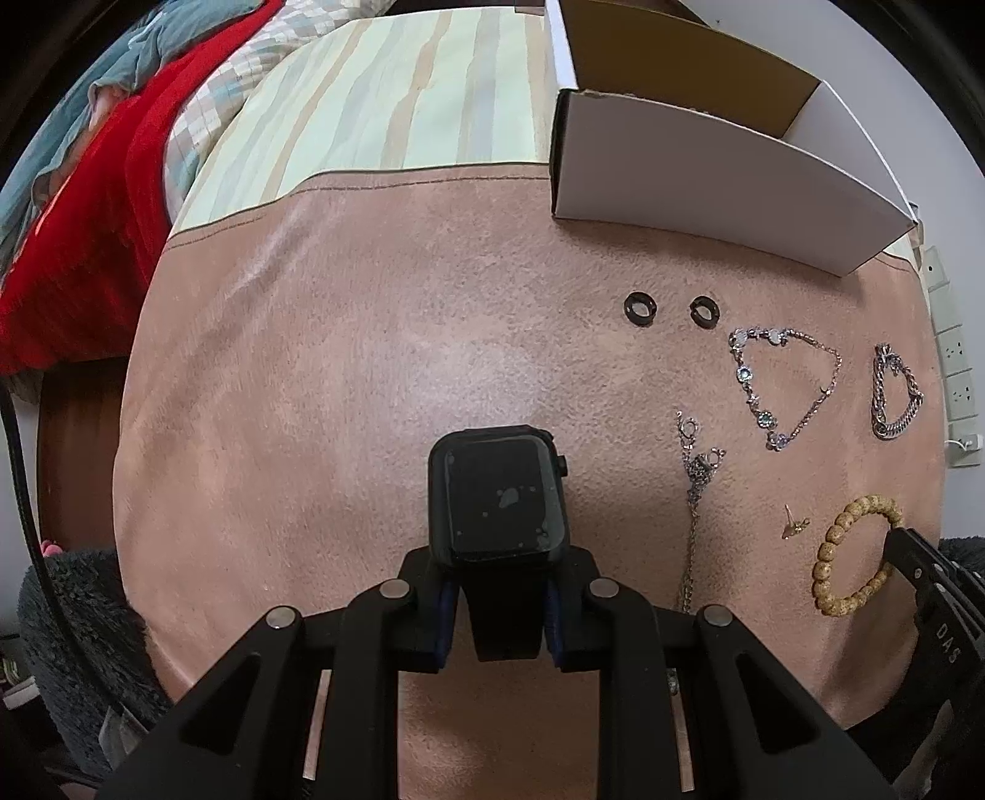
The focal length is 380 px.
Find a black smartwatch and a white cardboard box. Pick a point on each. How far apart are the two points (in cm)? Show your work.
Black smartwatch: pixel (497, 520), depth ≈ 8.4 cm
White cardboard box: pixel (682, 126), depth ≈ 9.2 cm
Difference in the image plane ≈ 14.4 cm
Depth difference = 9.2 − 8.4 = 0.8 cm
Total distance = √(difference in the image plane² + depth difference²) = √(14.4² + 0.8²) = 14.4 cm
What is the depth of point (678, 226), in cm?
15.1
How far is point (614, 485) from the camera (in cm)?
13.2
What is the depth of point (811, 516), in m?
0.124
